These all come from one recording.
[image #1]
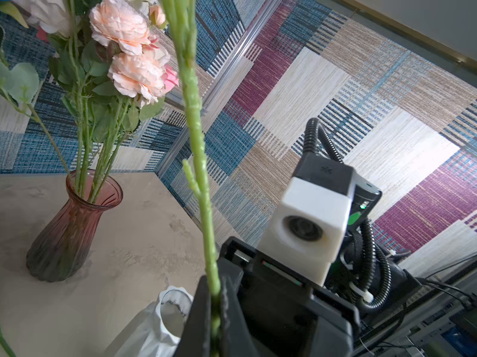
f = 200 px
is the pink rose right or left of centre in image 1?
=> left
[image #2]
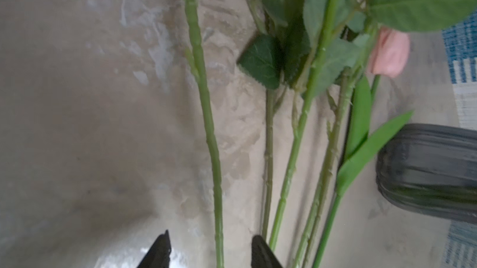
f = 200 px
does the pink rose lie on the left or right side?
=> right
